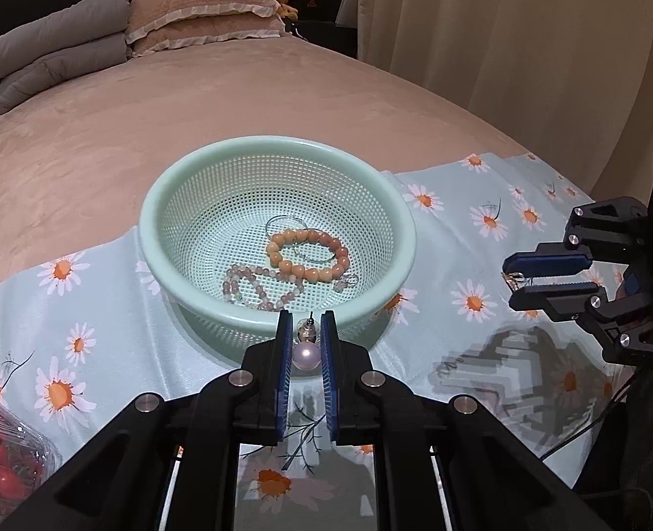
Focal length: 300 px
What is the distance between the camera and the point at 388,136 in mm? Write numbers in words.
four hundred seventy-one millimetres
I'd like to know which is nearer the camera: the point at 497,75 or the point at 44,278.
the point at 44,278
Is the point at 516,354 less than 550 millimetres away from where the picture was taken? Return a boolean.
true
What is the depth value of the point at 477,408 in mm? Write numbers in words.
sixty-seven millimetres
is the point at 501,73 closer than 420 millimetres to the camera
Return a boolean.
false
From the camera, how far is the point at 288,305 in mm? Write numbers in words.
two hundred forty-nine millimetres
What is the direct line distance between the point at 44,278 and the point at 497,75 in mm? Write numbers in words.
one thousand four hundred forty-two millimetres
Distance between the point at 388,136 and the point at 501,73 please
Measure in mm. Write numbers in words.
nine hundred sixteen millimetres
